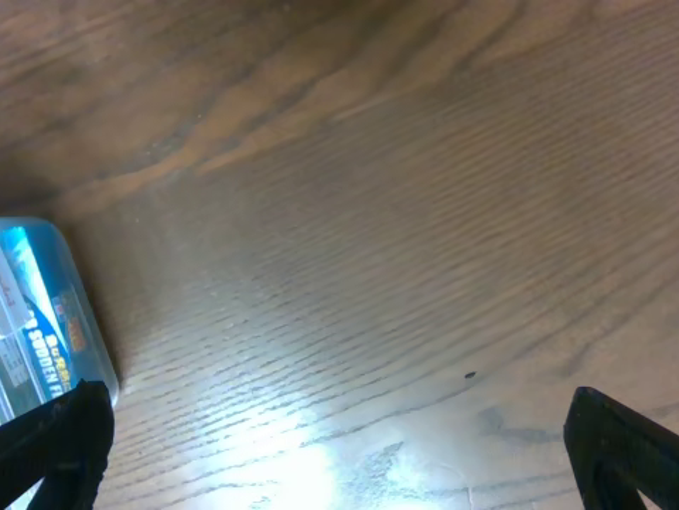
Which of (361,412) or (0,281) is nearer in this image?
(0,281)

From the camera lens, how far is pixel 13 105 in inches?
9.08

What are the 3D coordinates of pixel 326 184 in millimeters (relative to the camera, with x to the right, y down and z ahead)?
(-7, -37, 242)

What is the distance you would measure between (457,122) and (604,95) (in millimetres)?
79

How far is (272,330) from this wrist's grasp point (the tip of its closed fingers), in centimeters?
16.1

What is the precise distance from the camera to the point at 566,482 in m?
0.270

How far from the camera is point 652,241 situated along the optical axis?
251mm

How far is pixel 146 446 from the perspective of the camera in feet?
0.847

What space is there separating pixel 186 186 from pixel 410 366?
0.512ft

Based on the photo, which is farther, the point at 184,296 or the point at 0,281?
the point at 184,296

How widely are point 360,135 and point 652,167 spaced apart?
6.28 inches

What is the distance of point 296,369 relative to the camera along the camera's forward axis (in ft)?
0.836

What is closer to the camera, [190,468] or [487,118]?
[487,118]

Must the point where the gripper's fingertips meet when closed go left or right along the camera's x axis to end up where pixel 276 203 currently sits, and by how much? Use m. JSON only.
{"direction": "left", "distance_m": 0.033}

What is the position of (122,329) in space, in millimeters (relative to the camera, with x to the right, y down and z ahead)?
(-118, 40, 249)

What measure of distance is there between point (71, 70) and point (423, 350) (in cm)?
23.5

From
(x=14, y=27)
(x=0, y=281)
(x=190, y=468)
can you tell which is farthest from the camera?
(x=190, y=468)

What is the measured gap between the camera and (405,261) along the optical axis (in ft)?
0.816

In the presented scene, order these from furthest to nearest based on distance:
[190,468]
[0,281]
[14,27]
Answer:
[190,468] > [14,27] > [0,281]

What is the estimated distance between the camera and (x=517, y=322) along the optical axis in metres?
0.255

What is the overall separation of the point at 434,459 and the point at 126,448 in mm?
176

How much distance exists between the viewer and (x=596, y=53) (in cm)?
23.7

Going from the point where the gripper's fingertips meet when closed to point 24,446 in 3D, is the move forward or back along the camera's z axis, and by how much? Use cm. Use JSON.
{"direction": "back", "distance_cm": 2.5}

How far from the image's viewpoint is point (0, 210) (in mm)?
238

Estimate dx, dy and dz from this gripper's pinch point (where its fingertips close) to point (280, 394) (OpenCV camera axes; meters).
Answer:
(-0.032, 0.043, 0.162)

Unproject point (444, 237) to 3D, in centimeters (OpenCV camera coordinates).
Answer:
(5.7, -1.0, 24.7)

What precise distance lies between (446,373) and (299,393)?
0.083 m
